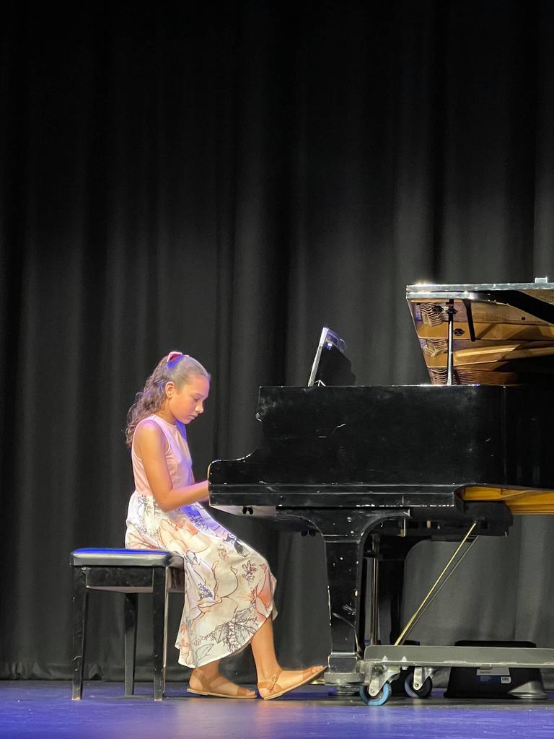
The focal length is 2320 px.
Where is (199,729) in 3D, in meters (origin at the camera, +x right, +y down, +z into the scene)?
(-0.19, 0.87, 5.60)

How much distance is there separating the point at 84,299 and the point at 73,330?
0.16 m

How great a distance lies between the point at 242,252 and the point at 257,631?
3.15m

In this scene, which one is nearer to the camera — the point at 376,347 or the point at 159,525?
the point at 159,525

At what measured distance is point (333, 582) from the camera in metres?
6.66

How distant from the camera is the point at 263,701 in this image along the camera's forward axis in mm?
7441

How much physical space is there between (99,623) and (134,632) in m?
2.11

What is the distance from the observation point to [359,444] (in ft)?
22.3

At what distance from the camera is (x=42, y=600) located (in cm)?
1067

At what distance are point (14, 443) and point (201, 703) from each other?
12.5ft

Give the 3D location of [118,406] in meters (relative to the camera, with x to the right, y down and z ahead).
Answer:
(-0.73, 0.17, 10.77)

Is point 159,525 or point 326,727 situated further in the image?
point 159,525

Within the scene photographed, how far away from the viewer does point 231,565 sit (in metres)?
7.94

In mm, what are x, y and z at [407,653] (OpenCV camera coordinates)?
(388, 840, 6883)

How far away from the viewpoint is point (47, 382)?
11031 millimetres

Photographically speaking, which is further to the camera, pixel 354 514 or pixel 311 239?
pixel 311 239

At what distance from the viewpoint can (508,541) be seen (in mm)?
9789

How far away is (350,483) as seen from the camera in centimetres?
673

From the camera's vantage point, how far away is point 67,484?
1074 cm

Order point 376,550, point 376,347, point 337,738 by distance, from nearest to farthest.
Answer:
1. point 337,738
2. point 376,550
3. point 376,347

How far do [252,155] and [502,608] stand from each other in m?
2.45

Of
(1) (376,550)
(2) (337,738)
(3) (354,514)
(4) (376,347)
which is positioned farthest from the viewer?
(4) (376,347)

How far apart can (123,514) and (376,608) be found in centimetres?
283
